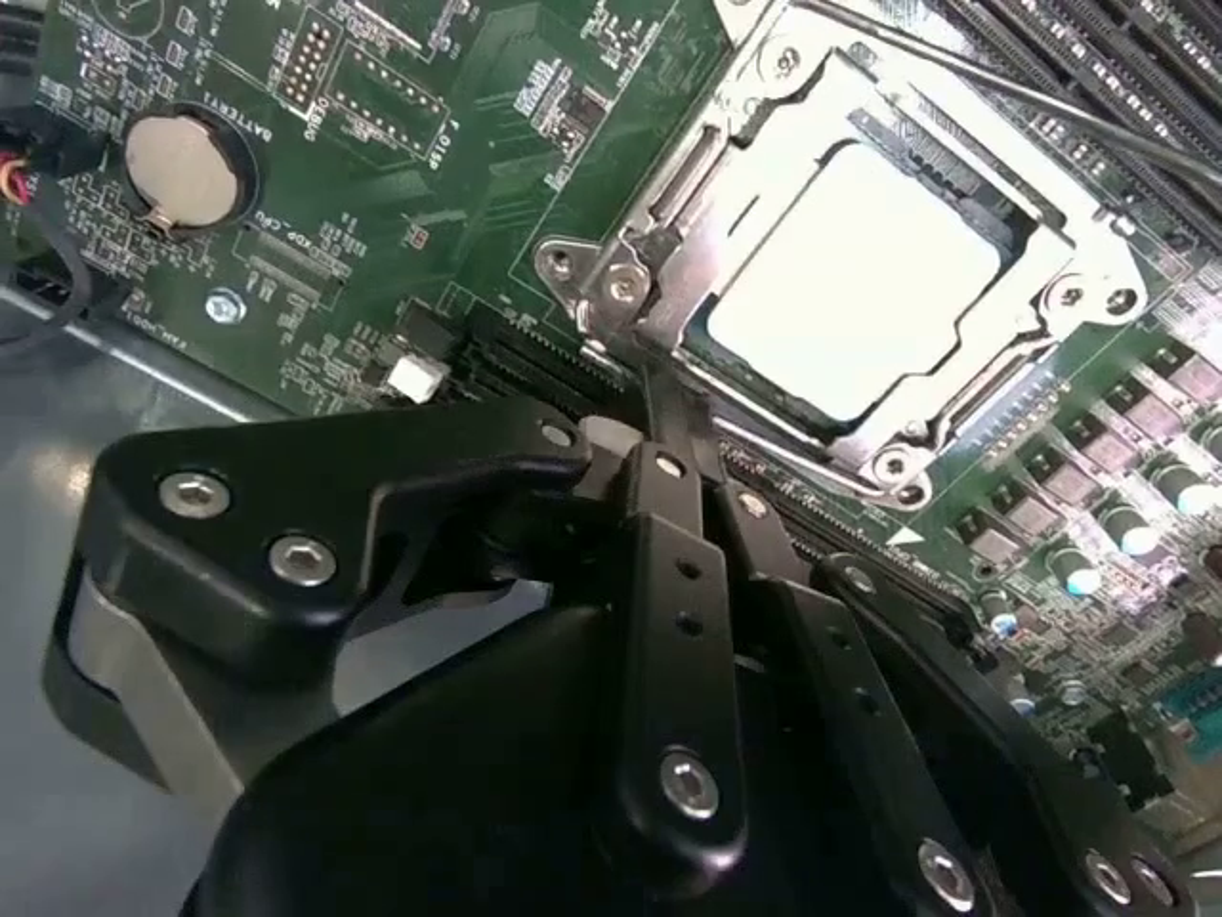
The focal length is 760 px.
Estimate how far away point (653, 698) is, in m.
0.070
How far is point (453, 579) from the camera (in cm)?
10.5
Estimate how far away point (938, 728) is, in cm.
9.8
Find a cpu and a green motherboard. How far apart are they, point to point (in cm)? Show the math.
Cpu: pixel (860, 287), depth ≈ 14.1 cm
Green motherboard: pixel (442, 172), depth ≈ 14.2 cm
Offset in the image plane ≈ 8.1 cm
Depth offset = 14.2 − 14.1 = 0.1 cm
Distance = √(offset in the image plane² + depth offset²) = √(8.1² + 0.1²) = 8.1 cm
